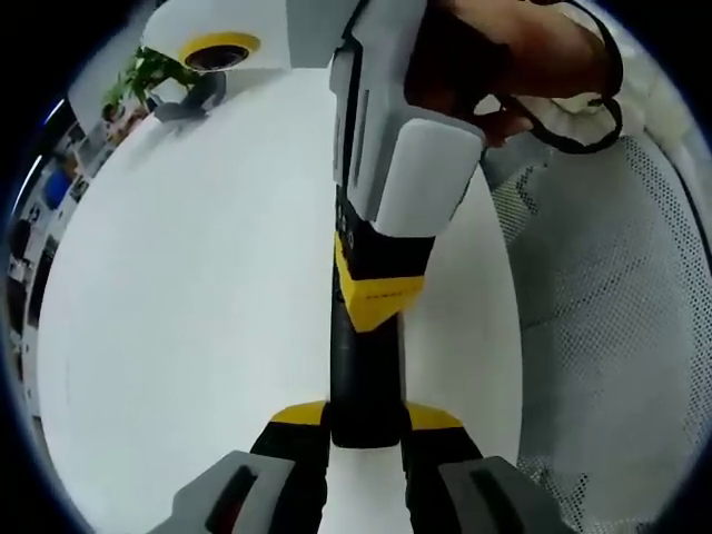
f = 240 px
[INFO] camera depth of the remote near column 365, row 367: 11 cm
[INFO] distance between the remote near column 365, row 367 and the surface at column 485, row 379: 8 cm
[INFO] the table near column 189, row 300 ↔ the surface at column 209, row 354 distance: 5 cm
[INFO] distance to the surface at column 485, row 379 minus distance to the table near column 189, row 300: -2 cm
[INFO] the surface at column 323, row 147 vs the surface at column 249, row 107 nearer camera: the surface at column 323, row 147
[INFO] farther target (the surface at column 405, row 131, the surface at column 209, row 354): the surface at column 209, row 354
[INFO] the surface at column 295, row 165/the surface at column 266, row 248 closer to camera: the surface at column 266, row 248
